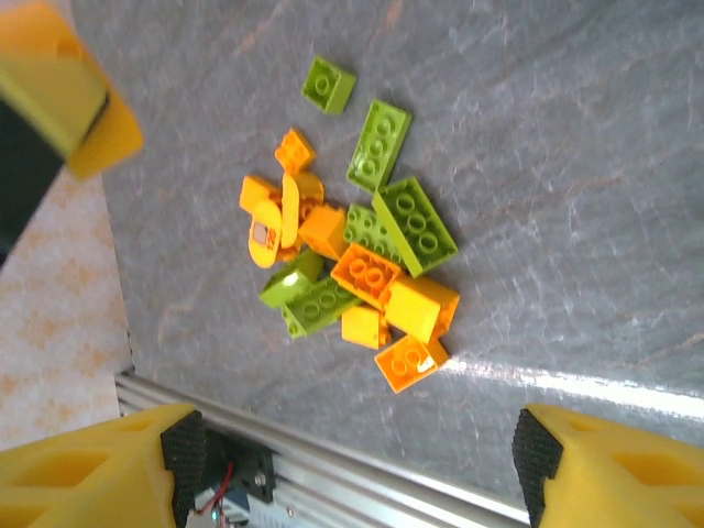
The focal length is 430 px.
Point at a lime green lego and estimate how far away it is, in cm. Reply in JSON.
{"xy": [328, 85], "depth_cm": 32.7}
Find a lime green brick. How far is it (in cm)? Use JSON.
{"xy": [316, 308], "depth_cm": 34.6}
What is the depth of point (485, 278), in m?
0.30
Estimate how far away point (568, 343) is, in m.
0.27
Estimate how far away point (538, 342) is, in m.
0.28
